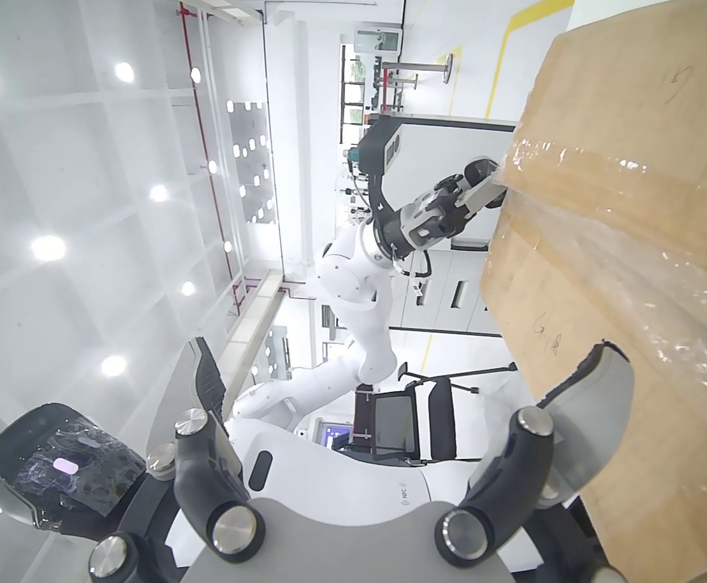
Need to know if the surface at (410, 296) is further from the camera than the surface at (658, 62).
yes
Which would the camera see as farther away: the surface at (262, 249) or the box at (653, 253)?
the surface at (262, 249)
Let me know the depth of the surface at (149, 287).
about 392.0 centimeters
Which is farther from the spot the photo was taken from, the surface at (639, 274) or the surface at (208, 419)?
the surface at (639, 274)
Say whether the surface at (55, 331) is located less than 100 centimeters from the camera that shot this.
no
The box at (653, 253) to the surface at (55, 331), how far?
about 414.0 centimeters
